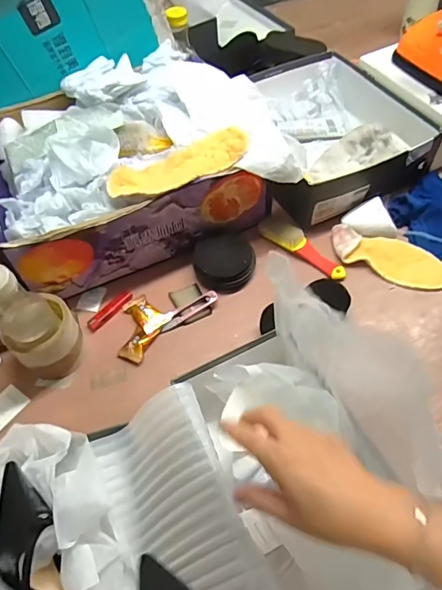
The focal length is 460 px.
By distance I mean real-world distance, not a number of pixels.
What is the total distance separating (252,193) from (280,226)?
0.077m

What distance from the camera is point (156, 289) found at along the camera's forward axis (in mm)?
699

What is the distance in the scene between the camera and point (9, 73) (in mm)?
717

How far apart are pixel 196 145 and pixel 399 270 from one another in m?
0.353

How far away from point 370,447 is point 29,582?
0.354m

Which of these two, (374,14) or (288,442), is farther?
(374,14)

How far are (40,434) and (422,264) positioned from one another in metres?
0.572

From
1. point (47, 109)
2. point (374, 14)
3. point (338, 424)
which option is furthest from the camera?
point (374, 14)

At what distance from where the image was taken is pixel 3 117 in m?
0.748

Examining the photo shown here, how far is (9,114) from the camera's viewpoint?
0.738 meters

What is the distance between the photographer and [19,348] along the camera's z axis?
0.557m

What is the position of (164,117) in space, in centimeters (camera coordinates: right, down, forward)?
(-8.5, -26.5, 68.4)

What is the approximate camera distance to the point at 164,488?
47.9 cm

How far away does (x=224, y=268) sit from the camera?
0.670 meters

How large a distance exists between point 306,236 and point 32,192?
0.419 metres

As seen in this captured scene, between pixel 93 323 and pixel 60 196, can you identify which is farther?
pixel 93 323

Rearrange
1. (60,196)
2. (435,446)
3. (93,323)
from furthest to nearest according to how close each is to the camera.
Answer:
(93,323), (60,196), (435,446)

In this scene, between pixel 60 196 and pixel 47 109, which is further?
pixel 47 109

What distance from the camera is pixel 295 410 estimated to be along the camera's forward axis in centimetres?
47.4

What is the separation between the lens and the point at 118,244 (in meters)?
0.654

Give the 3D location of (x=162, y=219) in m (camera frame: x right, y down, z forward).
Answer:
(-0.083, -0.106, 0.648)

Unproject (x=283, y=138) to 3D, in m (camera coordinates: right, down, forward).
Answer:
(0.087, -0.217, 0.634)

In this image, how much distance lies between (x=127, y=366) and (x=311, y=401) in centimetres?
27.0
